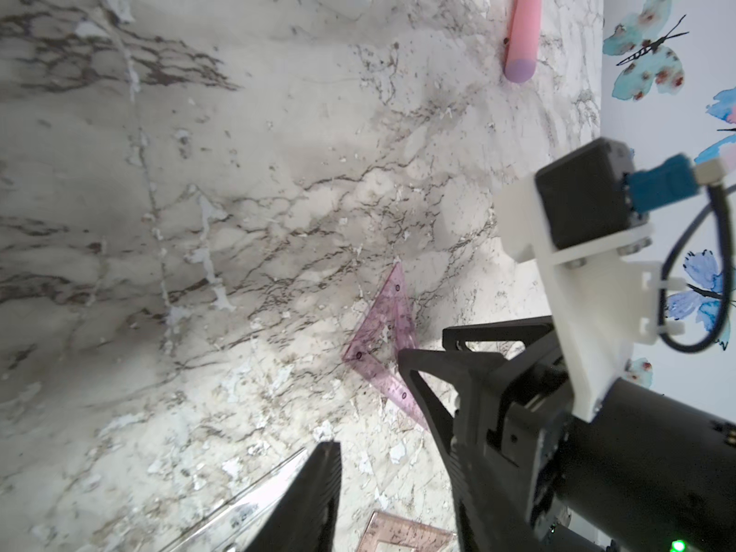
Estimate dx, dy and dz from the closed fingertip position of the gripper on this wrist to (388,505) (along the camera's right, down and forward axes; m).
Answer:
(0.006, 0.093, 0.112)

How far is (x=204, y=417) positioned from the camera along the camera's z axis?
0.135 metres

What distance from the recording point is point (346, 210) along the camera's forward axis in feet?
0.575

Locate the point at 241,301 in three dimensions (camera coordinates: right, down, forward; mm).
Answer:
(-55, 11, 142)

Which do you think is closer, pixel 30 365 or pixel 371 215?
pixel 30 365

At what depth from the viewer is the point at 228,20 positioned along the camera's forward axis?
134 millimetres

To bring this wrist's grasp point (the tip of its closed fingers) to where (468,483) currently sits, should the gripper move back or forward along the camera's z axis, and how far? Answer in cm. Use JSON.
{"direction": "back", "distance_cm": 2.1}

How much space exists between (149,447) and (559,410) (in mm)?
153

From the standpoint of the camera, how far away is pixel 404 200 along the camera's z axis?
20.3 cm

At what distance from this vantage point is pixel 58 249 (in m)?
0.107

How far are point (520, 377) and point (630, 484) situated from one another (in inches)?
1.91

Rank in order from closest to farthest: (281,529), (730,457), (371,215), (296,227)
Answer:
(281,529), (730,457), (296,227), (371,215)

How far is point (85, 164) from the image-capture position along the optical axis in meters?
0.110

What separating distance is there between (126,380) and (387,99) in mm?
183

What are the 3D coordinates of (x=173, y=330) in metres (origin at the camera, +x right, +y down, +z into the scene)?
(-0.075, 0.020, 0.127)

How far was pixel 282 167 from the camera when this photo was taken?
0.151 meters

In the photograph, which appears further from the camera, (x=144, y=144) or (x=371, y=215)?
(x=371, y=215)

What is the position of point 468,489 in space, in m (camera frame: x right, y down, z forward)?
(0.024, 0.048, 0.071)

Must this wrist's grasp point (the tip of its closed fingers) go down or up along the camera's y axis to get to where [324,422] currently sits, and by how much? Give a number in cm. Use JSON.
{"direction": "down", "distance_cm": 2.3}

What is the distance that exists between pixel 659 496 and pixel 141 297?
0.634ft

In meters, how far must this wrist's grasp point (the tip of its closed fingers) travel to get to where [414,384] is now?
0.080

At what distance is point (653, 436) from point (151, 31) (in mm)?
228

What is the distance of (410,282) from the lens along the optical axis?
21.0 cm

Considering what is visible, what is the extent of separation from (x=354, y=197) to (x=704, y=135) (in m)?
0.590

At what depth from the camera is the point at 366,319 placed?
18.7 centimetres

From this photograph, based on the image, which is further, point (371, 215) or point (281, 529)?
point (371, 215)

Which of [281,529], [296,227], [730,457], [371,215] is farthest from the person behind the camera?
[371,215]
